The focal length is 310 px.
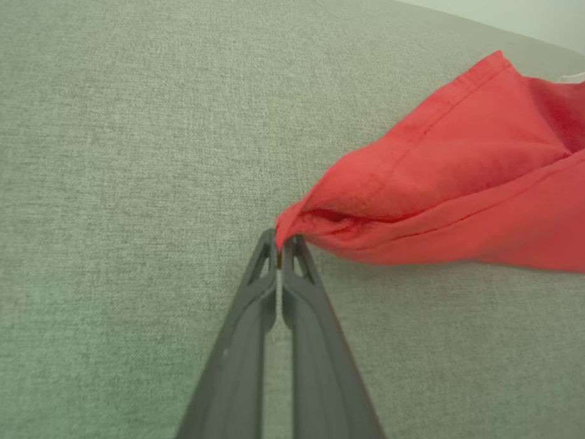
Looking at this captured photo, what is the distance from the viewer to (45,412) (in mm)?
94

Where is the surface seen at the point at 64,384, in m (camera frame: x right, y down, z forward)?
(-0.081, 0.059, 0.099)

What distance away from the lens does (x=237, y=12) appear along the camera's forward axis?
9.12 inches

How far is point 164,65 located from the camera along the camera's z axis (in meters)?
0.177

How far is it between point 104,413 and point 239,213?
0.094 metres

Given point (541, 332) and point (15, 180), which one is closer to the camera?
point (15, 180)

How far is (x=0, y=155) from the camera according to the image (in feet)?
0.410

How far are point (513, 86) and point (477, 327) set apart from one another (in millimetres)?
229

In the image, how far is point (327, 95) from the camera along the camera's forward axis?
0.658ft

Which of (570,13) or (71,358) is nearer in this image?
(71,358)

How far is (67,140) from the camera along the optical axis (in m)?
0.137

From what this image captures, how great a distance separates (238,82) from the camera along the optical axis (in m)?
0.185

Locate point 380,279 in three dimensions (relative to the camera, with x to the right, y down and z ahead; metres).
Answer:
(0.043, 0.029, 0.150)

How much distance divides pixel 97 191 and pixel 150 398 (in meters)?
0.089

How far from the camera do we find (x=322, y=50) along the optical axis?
0.230m

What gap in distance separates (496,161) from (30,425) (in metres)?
0.244

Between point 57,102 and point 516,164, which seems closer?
point 57,102

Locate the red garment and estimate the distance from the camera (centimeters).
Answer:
[503,197], 16.4 centimeters
